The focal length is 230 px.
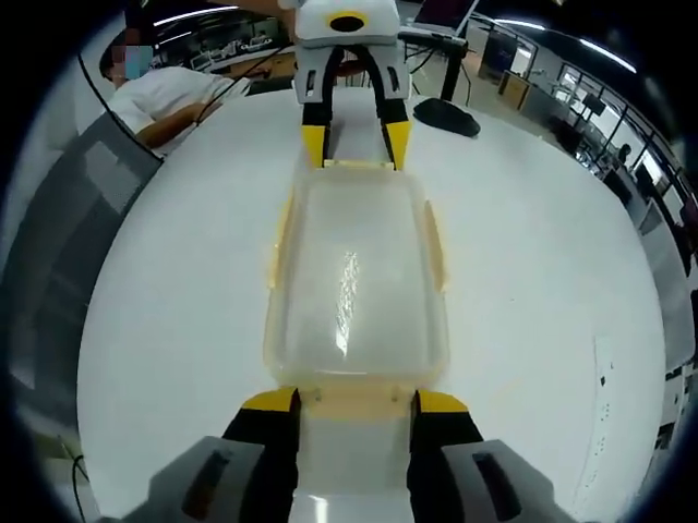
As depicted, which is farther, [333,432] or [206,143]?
[206,143]

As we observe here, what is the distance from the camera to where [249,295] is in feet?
0.488

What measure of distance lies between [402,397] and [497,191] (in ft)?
0.753

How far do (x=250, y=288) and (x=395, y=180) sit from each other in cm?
15.7

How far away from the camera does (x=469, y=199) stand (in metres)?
0.194

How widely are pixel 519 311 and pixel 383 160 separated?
0.627 feet

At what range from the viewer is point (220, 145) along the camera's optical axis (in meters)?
0.238

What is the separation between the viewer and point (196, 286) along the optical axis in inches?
5.93

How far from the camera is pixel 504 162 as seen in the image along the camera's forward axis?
235 millimetres

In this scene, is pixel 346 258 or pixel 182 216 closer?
pixel 346 258

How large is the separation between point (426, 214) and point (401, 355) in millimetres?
117

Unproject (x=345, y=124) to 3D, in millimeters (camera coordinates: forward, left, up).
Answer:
(249, 7, 199)

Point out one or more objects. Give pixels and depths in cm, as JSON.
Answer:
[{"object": "container", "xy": [353, 277], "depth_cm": 15.5}, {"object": "table", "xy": [525, 271], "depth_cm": 16.1}]

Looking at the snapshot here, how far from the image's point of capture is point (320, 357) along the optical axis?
0.131 m

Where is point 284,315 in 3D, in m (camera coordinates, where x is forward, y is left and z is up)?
(0.142, 0.043, -0.024)

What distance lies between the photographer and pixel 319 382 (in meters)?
0.124

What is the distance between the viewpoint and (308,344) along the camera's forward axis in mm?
135
